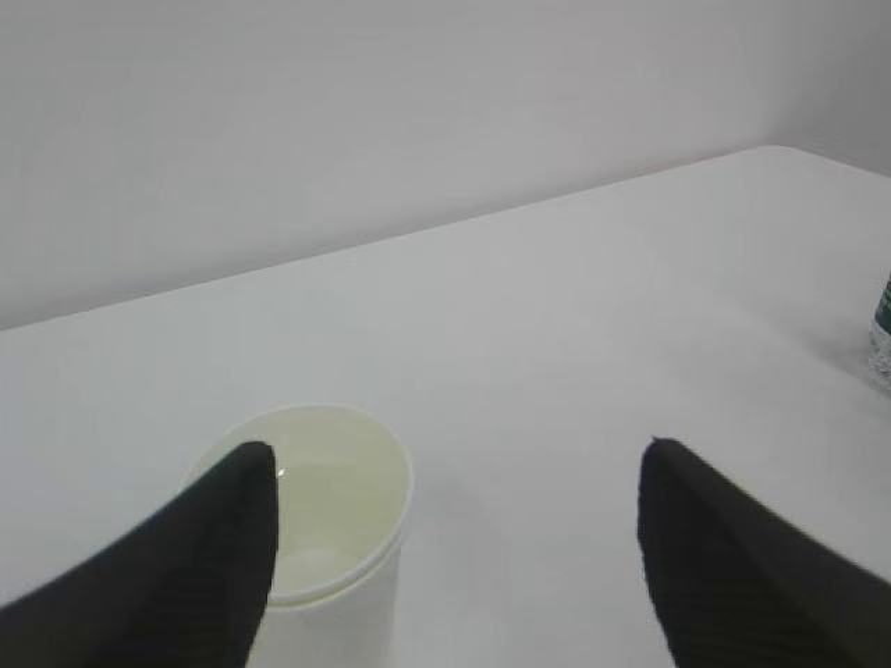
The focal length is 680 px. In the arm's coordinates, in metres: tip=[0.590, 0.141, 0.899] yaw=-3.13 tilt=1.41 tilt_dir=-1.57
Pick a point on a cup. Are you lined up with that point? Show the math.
Cup: at (327, 508)
Where the gripper would land if lowered vertically: below the picture
Error right in the picture ≈ -0.041 m
Error up in the picture ≈ 0.093 m
Picture right, in the arm's axes = (cos(yaw), sin(yaw)) = (cos(-3.13), sin(-3.13)) = (-1.000, -0.012)
Picture up, in the arm's axes = (-sin(yaw), cos(yaw)) = (0.012, -1.000)
Move = error right × picture right + error up × picture up = -0.041 × (-1.000, -0.012) + 0.093 × (0.012, -1.000) = (0.042, -0.093) m
Goal = tip + move = (0.590, 0.141) + (0.042, -0.093) = (0.632, 0.048) m
Distance to move = √(0.042² + (-0.093)²) = 0.102 m
Lined up (within 0.02 m)? 0.102 ≥ 0.02, so no
